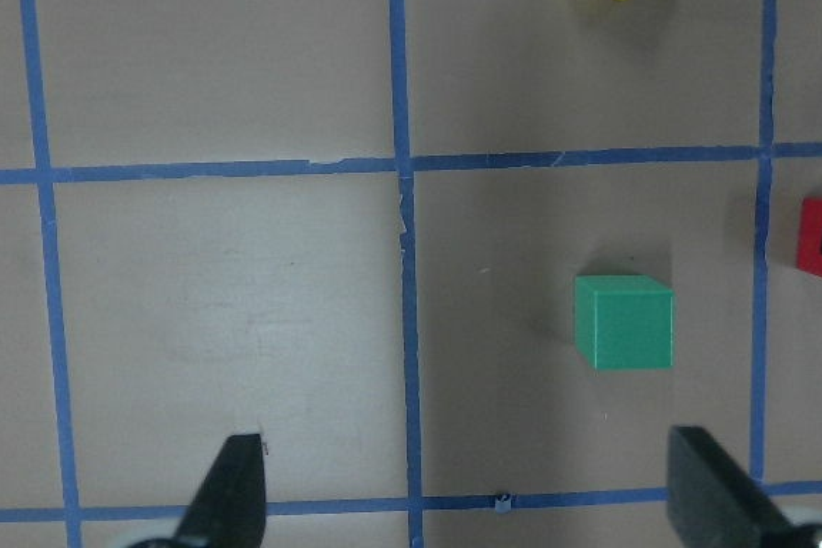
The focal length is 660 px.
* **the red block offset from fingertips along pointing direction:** 27.2 cm
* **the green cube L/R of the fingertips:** right
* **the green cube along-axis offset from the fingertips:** 23.9 cm
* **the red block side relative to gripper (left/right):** right
